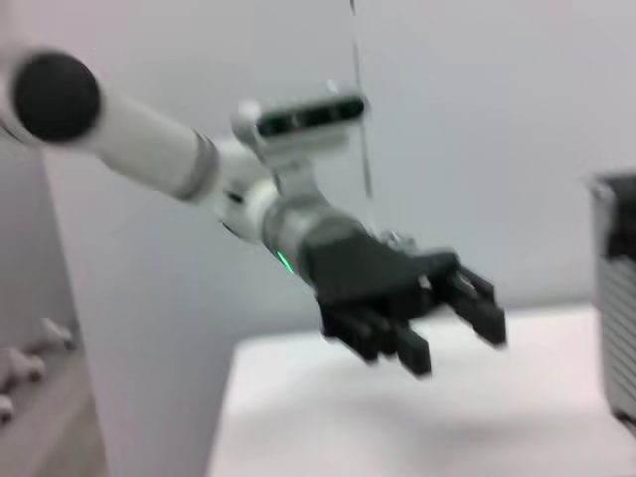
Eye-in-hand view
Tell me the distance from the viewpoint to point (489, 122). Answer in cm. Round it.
74 centimetres
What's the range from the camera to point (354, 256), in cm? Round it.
44 centimetres
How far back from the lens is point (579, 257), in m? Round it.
0.79 metres
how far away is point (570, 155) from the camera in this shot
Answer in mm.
755 millimetres
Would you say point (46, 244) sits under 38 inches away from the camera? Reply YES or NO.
NO
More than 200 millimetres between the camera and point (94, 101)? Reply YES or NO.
YES
